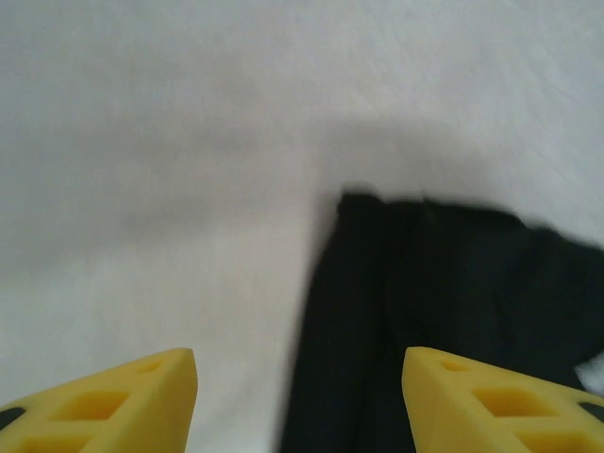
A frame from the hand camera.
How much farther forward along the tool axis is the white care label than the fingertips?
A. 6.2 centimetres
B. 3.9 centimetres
A
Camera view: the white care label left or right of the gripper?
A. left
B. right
B
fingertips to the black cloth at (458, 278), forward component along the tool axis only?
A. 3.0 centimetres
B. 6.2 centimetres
B
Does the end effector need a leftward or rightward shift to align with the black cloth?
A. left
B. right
B
